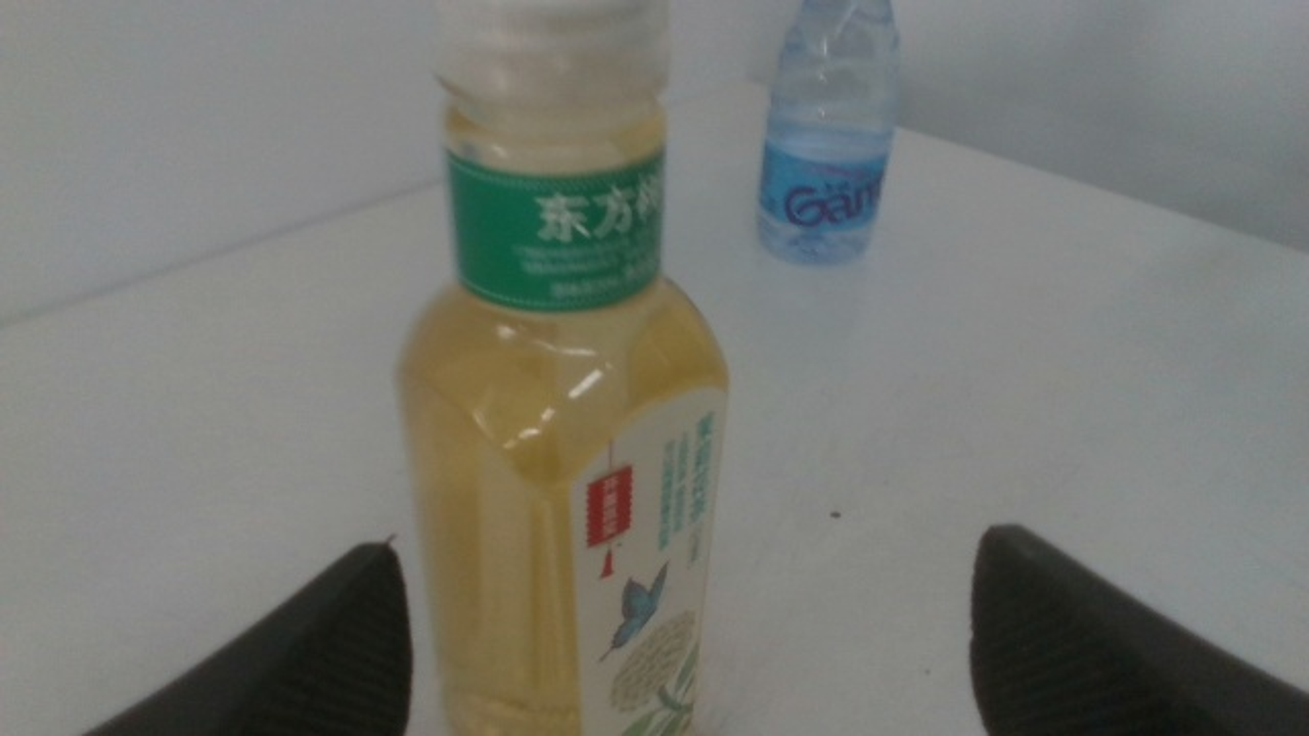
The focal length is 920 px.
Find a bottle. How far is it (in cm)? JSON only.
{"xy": [833, 105], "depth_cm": 43.2}
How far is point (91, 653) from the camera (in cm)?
28.4
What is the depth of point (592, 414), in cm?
17.3
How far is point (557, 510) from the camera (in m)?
0.177
